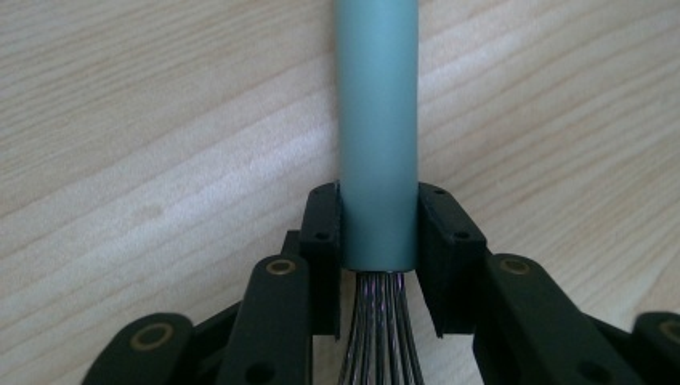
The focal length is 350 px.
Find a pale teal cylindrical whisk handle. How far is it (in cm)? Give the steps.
Position in the image: (376, 23)
Edges: (340, 135), (416, 135)
Apparent span = 416 - 340 = 76 px
Physical span ≈ 1.8 cm
Distance = focal length × physical span / apparent span = 350 × 1.8 / 76 = 8.3 cm
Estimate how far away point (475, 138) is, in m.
0.12
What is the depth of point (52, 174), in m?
0.11
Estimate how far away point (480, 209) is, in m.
0.12
